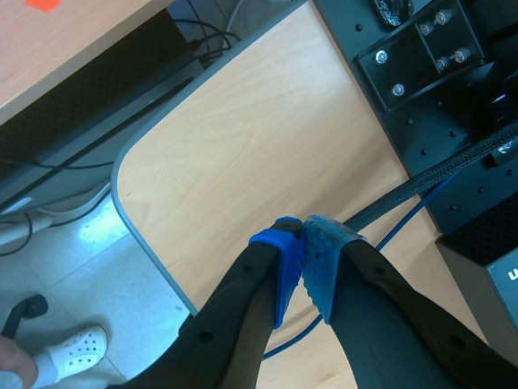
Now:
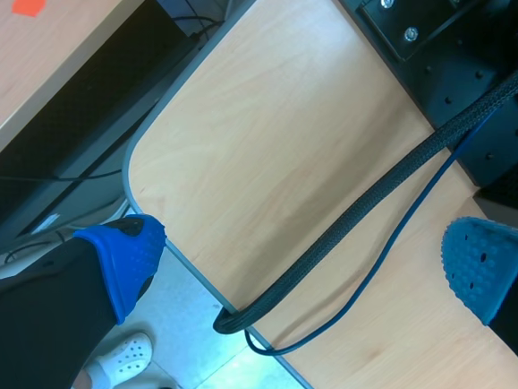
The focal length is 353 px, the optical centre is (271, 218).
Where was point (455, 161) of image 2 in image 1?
[424, 207]
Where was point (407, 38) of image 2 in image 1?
[394, 93]
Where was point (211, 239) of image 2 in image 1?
[189, 249]
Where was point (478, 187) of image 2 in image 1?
[440, 234]
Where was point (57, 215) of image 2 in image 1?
[30, 198]
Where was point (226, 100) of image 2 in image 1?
[222, 121]
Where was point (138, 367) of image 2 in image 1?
[89, 362]
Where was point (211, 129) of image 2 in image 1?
[204, 146]
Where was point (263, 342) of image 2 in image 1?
hidden
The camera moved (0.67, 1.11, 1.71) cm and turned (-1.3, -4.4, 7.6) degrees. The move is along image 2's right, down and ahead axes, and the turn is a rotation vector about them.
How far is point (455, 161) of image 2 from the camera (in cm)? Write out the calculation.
Match in image 1: (424, 207)
Lens distortion: small
With the camera's turn undone = (424, 207) rotated by (1.3, 4.4, -7.6) degrees = (454, 176)
Disparity in y = 176 - 161 = 15 px
Pixels from centre = 176 - 218 = -42 px
Depth = (focal length × move down - pixels from centre × move ahead) / disparity = (353 × 1.11 - (-42) × 1.71) / 15 = (391.83 - (-71.82)) / 15 = 463.65 / 15 = 30.9 cm
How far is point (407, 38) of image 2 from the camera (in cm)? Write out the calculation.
Match in image 1: (394, 93)
Lens distortion: small
With the camera's turn undone = (394, 93) rotated by (1.3, 4.4, -7.6) degrees = (407, 63)
Disparity in y = 63 - 38 = 25 px
Pixels from centre = 63 - 218 = -155 px
Depth = (focal length × move down - pixels from centre × move ahead) / disparity = (353 × 1.11 - (-155) × 1.71) / 25 = (391.83 - (-265.05)) / 25 = 656.88 / 25 = 26.3 cm
